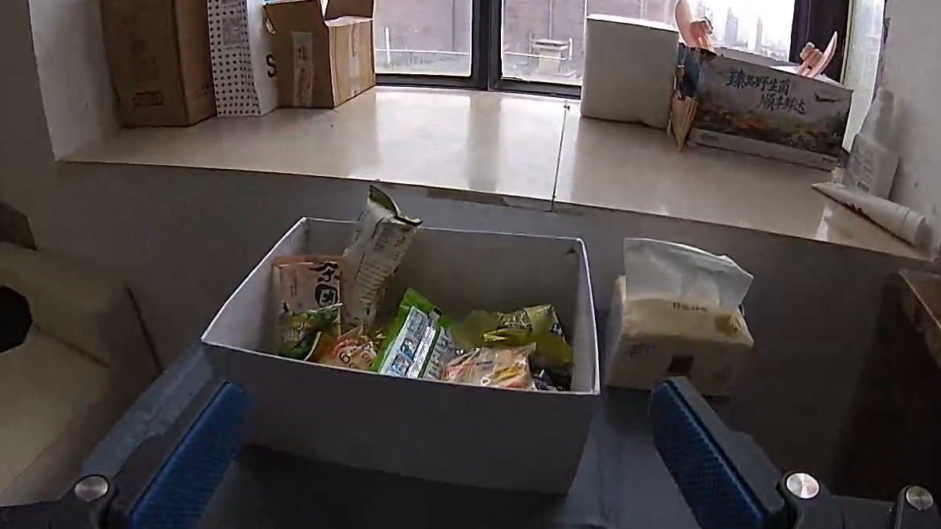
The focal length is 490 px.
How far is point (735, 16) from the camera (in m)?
0.81
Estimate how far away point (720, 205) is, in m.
0.51
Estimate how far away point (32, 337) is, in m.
0.83
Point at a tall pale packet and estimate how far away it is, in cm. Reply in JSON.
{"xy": [382, 251], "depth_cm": 43.5}
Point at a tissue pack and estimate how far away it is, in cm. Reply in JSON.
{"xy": [681, 322], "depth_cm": 40.4}
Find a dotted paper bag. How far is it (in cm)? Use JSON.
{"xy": [262, 6], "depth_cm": 79.3}
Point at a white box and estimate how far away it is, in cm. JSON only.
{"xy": [630, 65], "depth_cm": 74.6}
